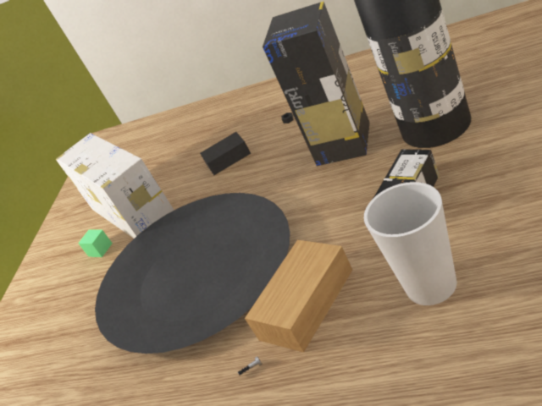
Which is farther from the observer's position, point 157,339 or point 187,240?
point 187,240

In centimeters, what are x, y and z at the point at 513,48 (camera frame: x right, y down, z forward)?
(32.6, -20.7, 93.8)

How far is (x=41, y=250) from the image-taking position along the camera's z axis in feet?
3.368

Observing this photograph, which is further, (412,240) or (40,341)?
(40,341)

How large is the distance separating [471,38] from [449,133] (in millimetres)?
238

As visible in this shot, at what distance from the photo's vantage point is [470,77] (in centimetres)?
92.7

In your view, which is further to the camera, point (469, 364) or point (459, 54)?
point (459, 54)

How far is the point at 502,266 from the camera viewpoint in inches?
26.23

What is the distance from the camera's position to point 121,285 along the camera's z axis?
0.865 metres

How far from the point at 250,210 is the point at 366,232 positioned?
0.165 meters

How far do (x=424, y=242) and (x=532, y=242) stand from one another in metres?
0.137

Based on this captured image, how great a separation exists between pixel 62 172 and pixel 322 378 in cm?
245.0

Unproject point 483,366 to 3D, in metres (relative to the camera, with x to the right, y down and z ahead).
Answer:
(0.180, 0.139, 0.594)

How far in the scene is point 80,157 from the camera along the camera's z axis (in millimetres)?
972

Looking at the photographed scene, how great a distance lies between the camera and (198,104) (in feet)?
3.895

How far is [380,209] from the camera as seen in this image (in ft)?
2.146

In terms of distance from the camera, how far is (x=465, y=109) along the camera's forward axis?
83.6 cm
